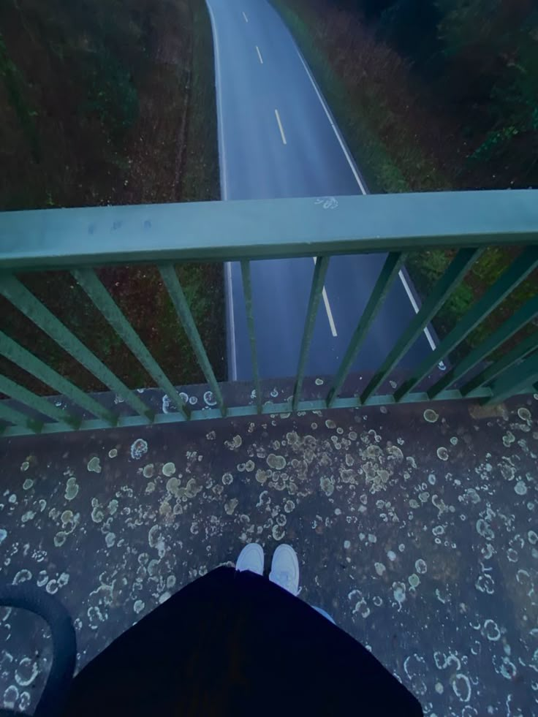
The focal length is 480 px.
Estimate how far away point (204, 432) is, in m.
1.793
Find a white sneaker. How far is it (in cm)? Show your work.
Position in the image: (285, 568)
Edges: (281, 545), (292, 594)
Size in the image = √((292 - 281)² + (594 - 545)²) = 50 px
Actual size ≈ 16.2 cm
Distance = focal length · actual size / size in the image = 480 · 16.2 / 50 = 155.5 cm
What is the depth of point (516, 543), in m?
1.620
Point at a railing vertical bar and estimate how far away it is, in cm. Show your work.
Position in the image: (309, 322)
Edges: (293, 408), (322, 256)
Size in the image = √((322 - 293)² + (408 - 256)²) = 155 px
Actual size ≈ 38.9 cm
Distance = focal length · actual size / size in the image = 480 · 38.9 / 155 = 120.5 cm
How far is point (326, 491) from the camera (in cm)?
171.5
